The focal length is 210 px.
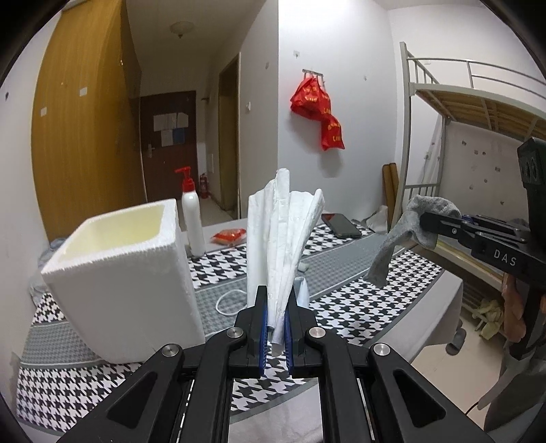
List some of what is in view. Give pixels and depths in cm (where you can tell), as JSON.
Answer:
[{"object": "open white foam box", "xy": [126, 283], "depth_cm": 16.3}, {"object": "bunk bed", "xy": [478, 112]}, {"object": "folded white tissue", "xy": [285, 238], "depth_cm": 12.1}]

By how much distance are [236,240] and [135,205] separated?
2501mm

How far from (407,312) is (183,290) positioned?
0.35m

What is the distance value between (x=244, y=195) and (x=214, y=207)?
1199mm

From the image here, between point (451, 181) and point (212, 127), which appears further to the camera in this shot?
point (212, 127)

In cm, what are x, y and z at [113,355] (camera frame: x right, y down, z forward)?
(-21.4, 15.7, 18.2)

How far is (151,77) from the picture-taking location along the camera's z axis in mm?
2419

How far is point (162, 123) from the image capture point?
9.617 feet

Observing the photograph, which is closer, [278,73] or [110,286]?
[110,286]

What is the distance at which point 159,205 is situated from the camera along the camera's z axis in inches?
11.57

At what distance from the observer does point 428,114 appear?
1.52m

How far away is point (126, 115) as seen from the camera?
1.71 m

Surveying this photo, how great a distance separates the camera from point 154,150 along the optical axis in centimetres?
306.2

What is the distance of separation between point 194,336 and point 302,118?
5.191ft

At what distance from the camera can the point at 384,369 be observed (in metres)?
0.05

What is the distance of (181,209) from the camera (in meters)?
3.14

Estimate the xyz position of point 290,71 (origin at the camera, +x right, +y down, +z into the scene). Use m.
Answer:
(0.119, -1.220, 1.189)

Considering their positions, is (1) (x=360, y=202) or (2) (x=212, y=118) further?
(2) (x=212, y=118)
